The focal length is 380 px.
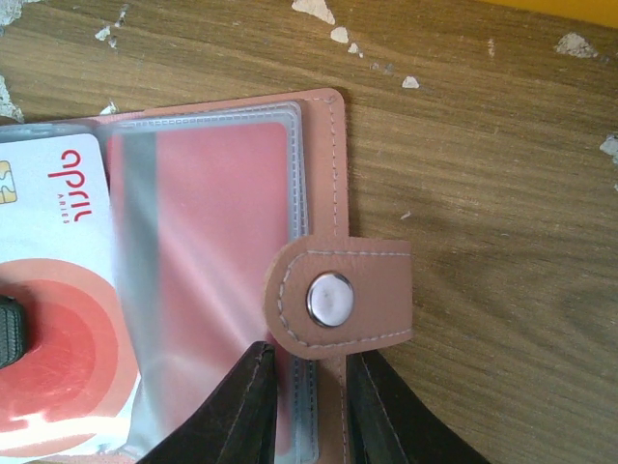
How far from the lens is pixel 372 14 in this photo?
0.100 metres

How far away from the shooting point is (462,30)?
0.312 ft

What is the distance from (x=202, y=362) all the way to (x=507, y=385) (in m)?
0.077

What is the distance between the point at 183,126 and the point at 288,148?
0.030m

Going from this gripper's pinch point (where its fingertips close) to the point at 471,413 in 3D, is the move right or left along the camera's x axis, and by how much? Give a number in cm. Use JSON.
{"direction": "right", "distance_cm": 4.0}

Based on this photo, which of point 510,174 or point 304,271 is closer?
point 304,271

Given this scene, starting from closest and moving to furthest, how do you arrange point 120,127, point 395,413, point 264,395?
1. point 395,413
2. point 264,395
3. point 120,127

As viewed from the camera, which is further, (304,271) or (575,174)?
(575,174)

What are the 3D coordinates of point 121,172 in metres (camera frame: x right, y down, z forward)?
(-0.053, -0.017, 0.104)

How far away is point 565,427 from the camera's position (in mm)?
89

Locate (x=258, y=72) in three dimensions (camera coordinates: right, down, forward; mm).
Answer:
(-15, -45, 106)

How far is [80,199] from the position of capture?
0.104 metres

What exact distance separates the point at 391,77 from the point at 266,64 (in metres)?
0.035

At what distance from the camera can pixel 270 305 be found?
6.2cm

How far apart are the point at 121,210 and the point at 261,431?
0.224 ft

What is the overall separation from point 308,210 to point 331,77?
37 mm

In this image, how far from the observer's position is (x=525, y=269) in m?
0.092

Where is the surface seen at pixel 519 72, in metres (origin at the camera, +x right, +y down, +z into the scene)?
(0.052, -0.040, 0.092)

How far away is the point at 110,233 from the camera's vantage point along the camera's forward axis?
104mm

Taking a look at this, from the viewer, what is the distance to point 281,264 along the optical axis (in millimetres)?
62

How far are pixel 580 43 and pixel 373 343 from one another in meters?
0.087

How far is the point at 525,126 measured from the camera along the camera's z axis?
3.62 inches

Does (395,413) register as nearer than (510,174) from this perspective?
Yes

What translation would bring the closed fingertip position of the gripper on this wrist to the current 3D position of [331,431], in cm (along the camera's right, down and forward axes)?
(0.5, 1.8, 0.1)

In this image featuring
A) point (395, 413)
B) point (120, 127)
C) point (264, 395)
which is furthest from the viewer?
point (120, 127)

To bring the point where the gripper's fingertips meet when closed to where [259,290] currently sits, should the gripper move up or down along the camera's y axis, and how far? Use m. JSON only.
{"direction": "up", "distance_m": 0.018}

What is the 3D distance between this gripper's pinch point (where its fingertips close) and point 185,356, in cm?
3.4
